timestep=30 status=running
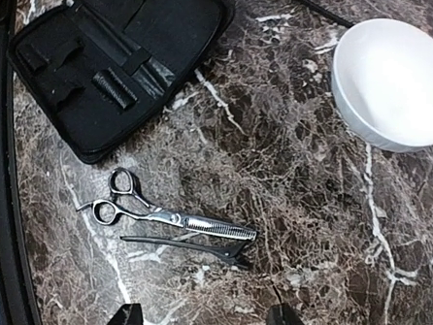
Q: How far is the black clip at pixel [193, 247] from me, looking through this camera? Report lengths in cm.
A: 27.5
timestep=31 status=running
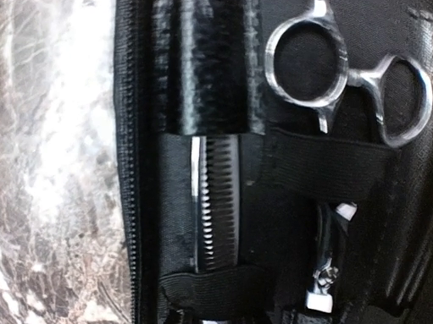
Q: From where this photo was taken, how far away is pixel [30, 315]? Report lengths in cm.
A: 9.5
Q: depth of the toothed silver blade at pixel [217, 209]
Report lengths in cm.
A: 7.9
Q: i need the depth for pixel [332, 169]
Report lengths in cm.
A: 7.4
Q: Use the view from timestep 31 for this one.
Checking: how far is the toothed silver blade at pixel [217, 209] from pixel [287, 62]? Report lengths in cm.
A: 4.4
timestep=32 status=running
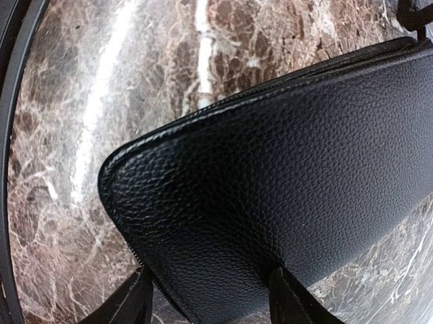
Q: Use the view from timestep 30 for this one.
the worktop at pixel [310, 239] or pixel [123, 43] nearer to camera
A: worktop at pixel [310, 239]
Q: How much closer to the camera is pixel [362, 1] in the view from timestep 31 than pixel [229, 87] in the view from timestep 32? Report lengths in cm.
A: 2.6
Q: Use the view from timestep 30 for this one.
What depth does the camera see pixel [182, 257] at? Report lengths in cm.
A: 27.9
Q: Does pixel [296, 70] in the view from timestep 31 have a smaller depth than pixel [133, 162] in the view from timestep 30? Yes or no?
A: Yes.
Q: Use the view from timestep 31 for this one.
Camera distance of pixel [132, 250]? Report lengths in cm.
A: 7.9
